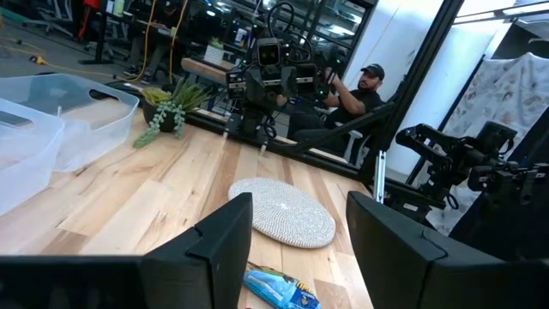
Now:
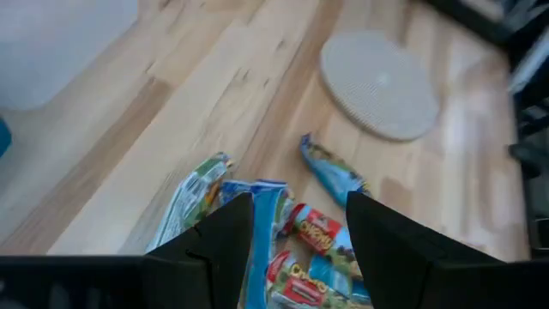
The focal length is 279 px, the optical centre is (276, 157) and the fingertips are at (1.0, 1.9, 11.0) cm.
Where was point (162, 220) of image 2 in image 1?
out of view
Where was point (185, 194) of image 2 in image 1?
out of view
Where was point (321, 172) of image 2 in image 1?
[255, 283]
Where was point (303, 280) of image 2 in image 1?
out of view
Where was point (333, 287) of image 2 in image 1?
out of view
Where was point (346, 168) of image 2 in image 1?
[278, 274]
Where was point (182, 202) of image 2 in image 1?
out of view
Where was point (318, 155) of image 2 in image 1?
[249, 268]
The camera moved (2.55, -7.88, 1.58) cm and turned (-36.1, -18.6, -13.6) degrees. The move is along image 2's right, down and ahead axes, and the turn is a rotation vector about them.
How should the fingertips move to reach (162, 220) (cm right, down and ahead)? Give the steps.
Match in image 1: out of view, so can't triangulate
Depth ≈ 25.3 cm
Right of the camera ≈ -10.5 cm
Down from the camera ≈ 5.7 cm
From the fingertips = (right, down, depth) − fingertips = (-10.5, 5.7, 25.3) − (1.0, 1.9, 11.0) = (-11.5, 3.8, 14.3) cm
Between the fingers? no
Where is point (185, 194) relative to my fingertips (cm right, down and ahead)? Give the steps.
Match in image 1: out of view, so can't triangulate
Depth ≈ 24.7 cm
Right of the camera = (x − centre x) × depth ÷ focal length = (185 − 276) × 24.7 ÷ 279 = -8.1 cm
Down from the camera = (y − centre y) × depth ÷ focal length = (194 − 157) × 24.7 ÷ 279 = 3.3 cm
From the fingertips = (right, down, depth) − fingertips = (-8.1, 3.3, 24.7) − (1.0, 1.9, 11.0) = (-9.1, 1.4, 13.7) cm
Between the fingers? no
